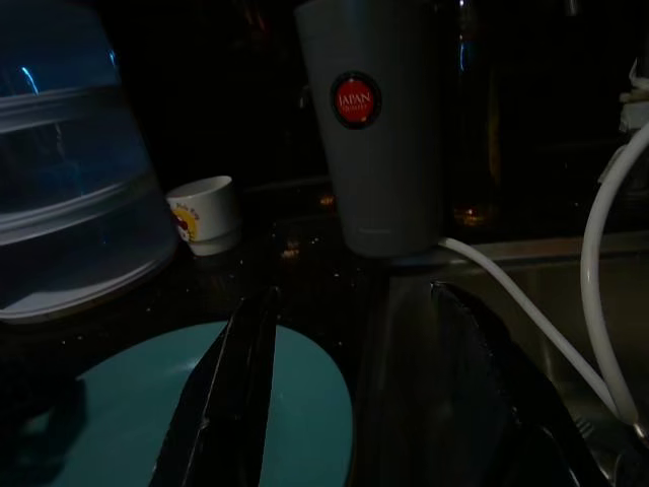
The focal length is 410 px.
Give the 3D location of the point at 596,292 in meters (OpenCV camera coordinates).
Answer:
(0.174, 0.037, 0.257)

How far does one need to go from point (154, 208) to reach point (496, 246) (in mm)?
387

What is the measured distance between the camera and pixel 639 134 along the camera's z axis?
11.77 inches

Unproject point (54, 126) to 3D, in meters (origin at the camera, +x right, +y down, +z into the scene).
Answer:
(-0.270, -0.109, 0.412)

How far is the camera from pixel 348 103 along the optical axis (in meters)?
0.36

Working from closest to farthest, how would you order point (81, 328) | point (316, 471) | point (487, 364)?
point (487, 364) → point (316, 471) → point (81, 328)

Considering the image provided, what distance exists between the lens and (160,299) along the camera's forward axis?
1.408ft

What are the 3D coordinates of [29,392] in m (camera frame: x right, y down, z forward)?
(-0.199, 0.107, 0.278)

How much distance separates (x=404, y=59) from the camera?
341 millimetres

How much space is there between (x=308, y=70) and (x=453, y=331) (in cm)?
34.3

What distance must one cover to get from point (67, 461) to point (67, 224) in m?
0.25

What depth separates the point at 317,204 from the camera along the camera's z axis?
0.54 metres

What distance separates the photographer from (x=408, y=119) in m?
0.36

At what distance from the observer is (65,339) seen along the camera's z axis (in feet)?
1.27

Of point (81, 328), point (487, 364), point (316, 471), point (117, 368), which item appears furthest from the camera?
point (81, 328)

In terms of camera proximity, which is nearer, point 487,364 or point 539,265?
point 487,364

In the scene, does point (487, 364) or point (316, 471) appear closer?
point (487, 364)

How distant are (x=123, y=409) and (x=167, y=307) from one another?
14.9cm

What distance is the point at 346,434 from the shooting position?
0.627ft

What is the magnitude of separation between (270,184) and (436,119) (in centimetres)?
25.4

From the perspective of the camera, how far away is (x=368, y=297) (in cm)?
35.5

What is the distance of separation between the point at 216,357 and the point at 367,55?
320mm

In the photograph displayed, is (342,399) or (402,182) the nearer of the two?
(342,399)
